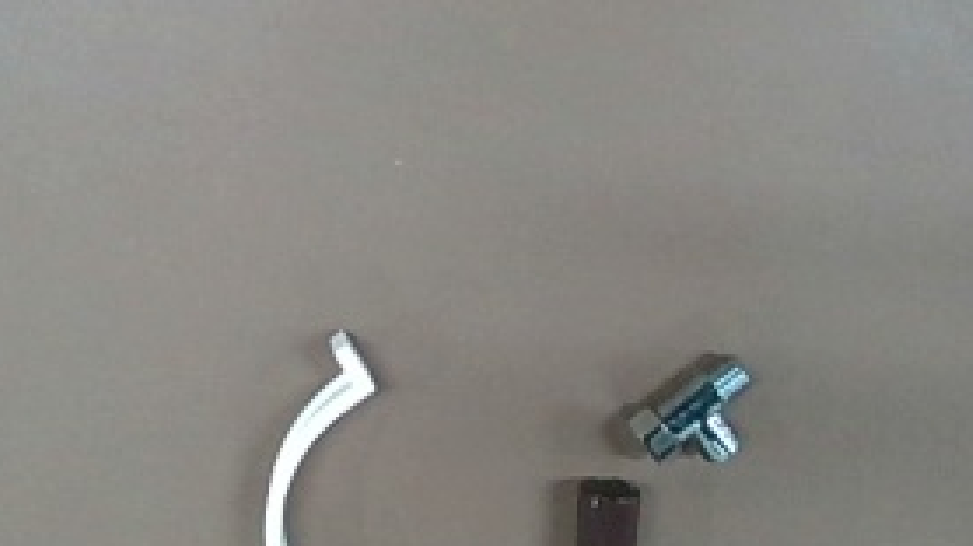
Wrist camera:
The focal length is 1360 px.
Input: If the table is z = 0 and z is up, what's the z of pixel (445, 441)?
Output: It's 0 cm up.
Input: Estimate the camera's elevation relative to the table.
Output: It's 63 cm up.
